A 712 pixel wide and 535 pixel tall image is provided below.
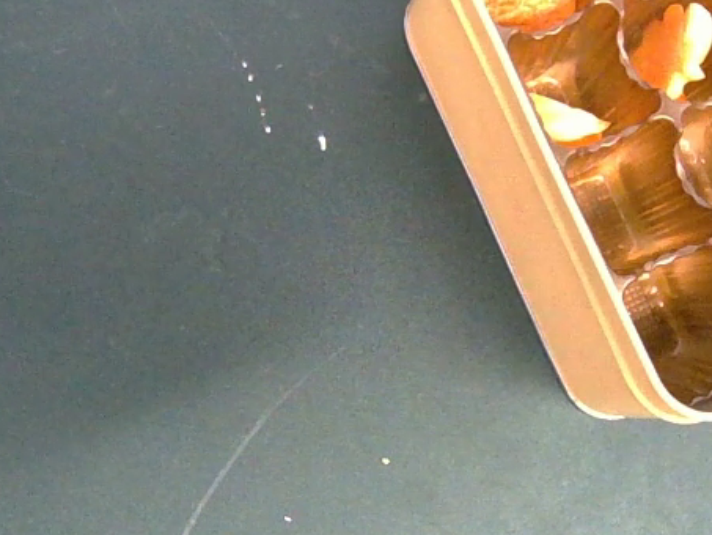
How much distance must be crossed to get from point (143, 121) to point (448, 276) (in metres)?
0.123

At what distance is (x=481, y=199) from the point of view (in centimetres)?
25.4

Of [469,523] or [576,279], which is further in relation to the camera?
[469,523]

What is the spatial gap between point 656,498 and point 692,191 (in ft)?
0.367

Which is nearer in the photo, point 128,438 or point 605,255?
point 128,438

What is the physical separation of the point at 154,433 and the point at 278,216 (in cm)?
8.6

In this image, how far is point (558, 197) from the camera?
20.2 centimetres

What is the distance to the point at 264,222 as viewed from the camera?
0.245m

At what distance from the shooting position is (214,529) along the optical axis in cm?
22.3

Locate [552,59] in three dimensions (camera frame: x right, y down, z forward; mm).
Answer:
(68, -72, 238)

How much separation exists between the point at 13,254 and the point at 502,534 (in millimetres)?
193

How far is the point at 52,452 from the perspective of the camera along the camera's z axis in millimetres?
220

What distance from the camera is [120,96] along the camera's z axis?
0.805ft

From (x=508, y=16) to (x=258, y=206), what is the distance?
0.361 ft

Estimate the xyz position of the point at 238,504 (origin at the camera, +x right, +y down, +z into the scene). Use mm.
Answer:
(-39, 78, 225)

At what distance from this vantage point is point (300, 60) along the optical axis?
0.848 feet

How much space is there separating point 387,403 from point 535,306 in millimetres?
62

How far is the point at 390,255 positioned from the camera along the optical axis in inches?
9.81

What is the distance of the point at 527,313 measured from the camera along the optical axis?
0.253m

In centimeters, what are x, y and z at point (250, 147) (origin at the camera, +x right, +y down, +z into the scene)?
(-3.8, -4.4, 24.9)

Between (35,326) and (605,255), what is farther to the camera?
(605,255)
